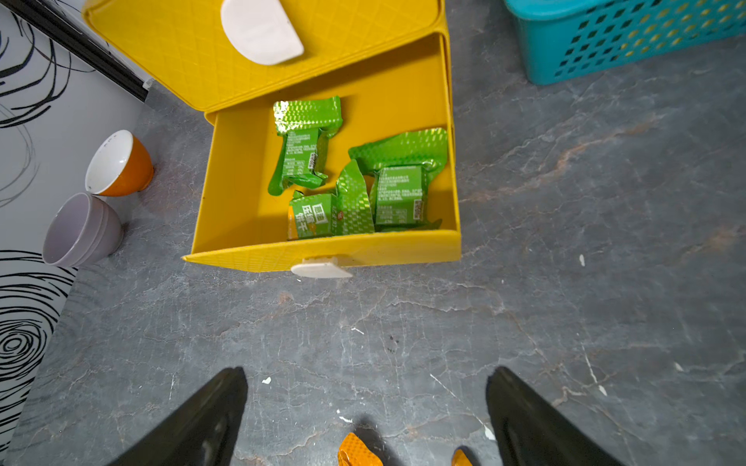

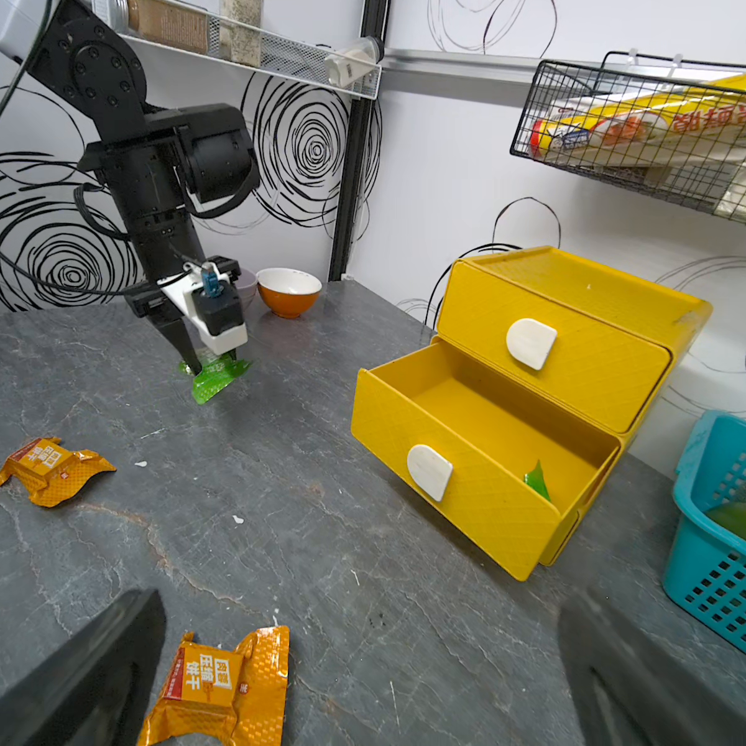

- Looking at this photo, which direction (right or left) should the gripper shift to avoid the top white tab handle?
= left
